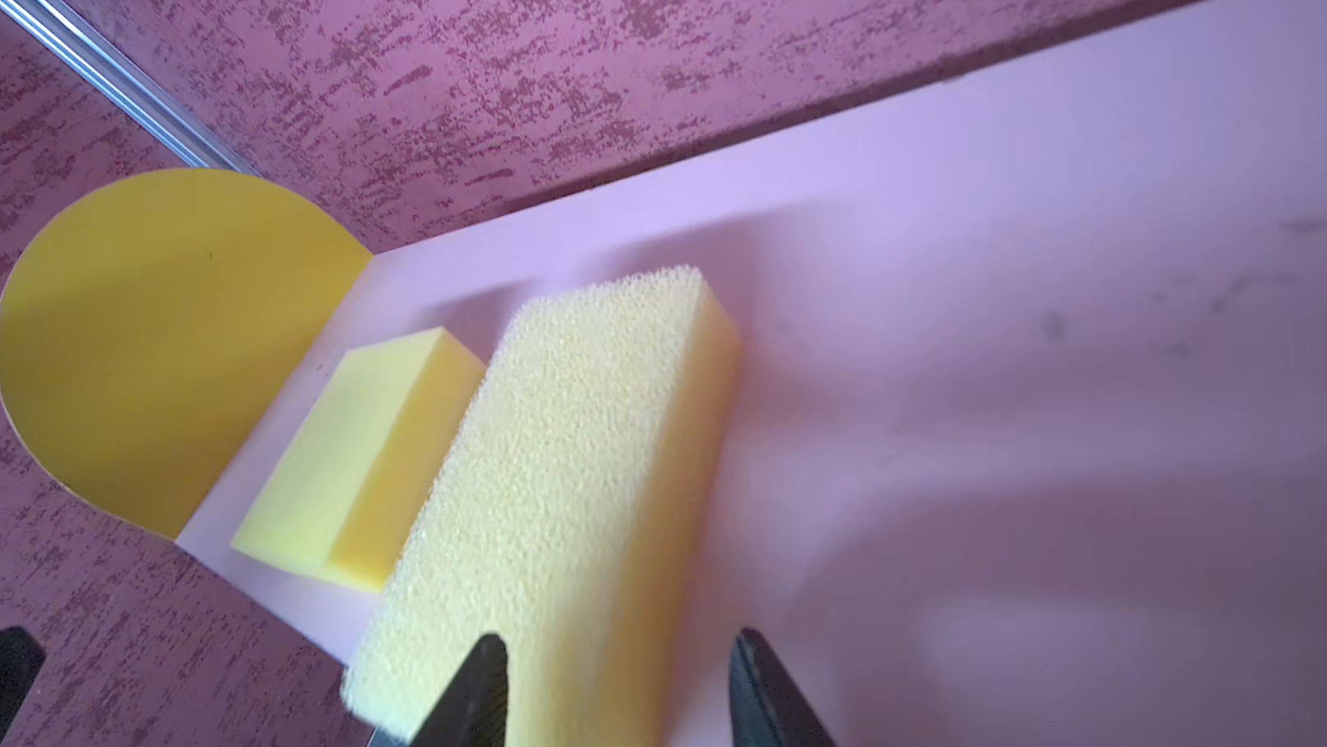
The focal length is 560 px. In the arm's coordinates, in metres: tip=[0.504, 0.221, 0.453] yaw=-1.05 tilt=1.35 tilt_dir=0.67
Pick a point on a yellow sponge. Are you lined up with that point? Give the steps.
Yellow sponge: pixel (550, 547)
Going straight down, the gripper lands at: (645, 693)
Offset right in the image: about -0.013 m
Offset up in the image: about 0.025 m
Image right, in the arm's axes = (cos(yaw), sin(yaw)) = (cos(-1.05), sin(-1.05)) = (0.498, -0.867)
Image up, in the arm's axes = (-sin(yaw), cos(yaw)) = (0.867, 0.498)
Move = offset right * image right + offset up * image up = -0.013 * (0.498, -0.867) + 0.025 * (0.867, 0.498) = (0.015, 0.024) m
Target = tip + move = (0.504, 0.221) + (0.015, 0.024) = (0.519, 0.245) m
Length of the move = sqrt(0.015^2 + 0.024^2) = 0.028 m
Lined up (within 0.02 m)? 0.028 >= 0.02, so no
